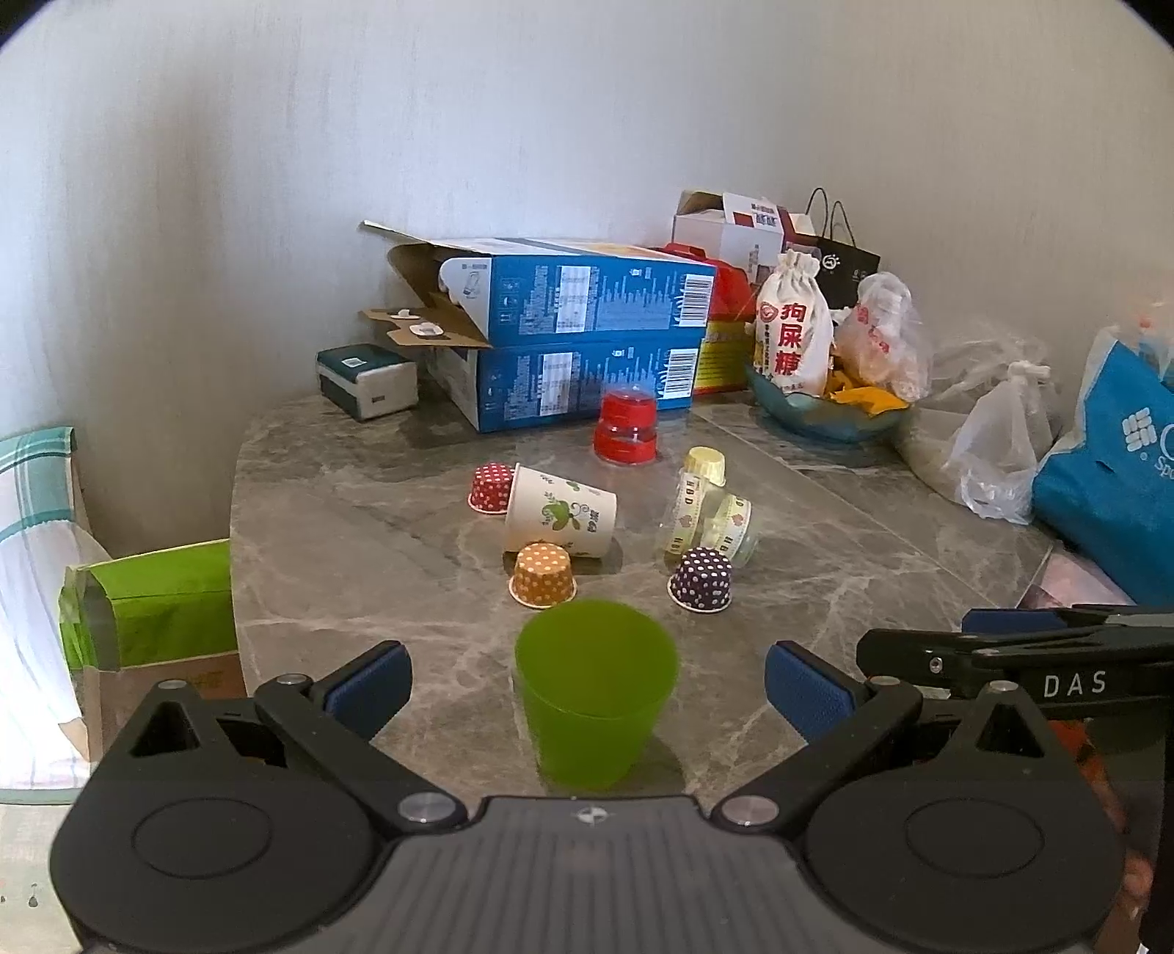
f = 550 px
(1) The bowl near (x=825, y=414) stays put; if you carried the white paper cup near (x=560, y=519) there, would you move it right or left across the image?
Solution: Right
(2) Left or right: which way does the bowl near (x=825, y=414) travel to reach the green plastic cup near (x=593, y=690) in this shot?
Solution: Left
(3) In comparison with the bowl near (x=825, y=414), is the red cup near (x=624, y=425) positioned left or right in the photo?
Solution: Left
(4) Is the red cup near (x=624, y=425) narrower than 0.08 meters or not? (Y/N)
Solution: Y
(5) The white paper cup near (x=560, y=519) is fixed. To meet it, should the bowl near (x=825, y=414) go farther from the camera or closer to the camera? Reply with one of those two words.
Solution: Closer
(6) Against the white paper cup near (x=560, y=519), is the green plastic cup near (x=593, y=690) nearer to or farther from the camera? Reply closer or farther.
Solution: Closer
